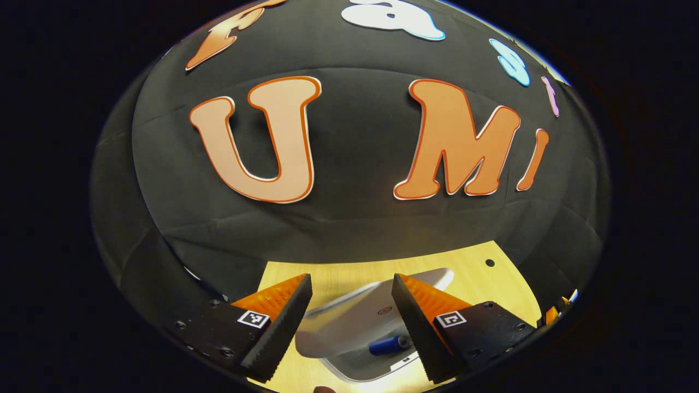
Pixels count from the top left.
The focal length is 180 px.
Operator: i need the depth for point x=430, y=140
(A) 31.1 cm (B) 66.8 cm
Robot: A
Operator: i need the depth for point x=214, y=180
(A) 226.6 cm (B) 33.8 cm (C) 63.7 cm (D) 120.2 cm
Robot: B
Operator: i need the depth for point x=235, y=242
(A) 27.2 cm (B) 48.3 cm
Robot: B
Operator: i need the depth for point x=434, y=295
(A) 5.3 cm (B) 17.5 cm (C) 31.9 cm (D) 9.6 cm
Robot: D
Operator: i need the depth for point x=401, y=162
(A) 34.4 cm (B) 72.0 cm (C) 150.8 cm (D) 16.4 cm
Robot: A
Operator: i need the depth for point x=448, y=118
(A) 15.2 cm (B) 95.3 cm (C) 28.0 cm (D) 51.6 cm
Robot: C
